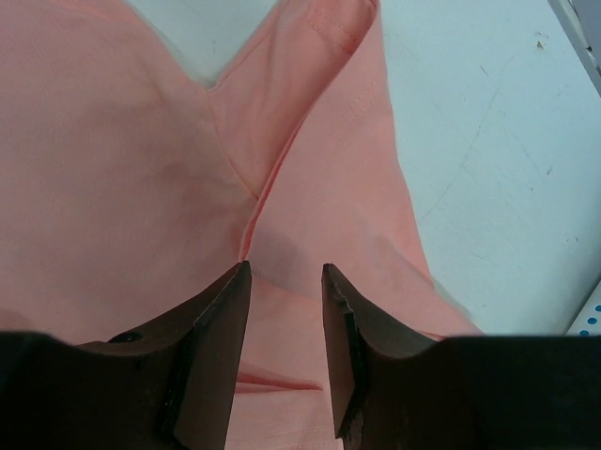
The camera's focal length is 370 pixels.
Q1. What side-to-side motion aligns the claw with the cloth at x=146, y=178?
A1. Left by 6.1 cm.

Q2. How much more forward travel do the fingers need to be level with the cloth?
A2. 3.7 cm.

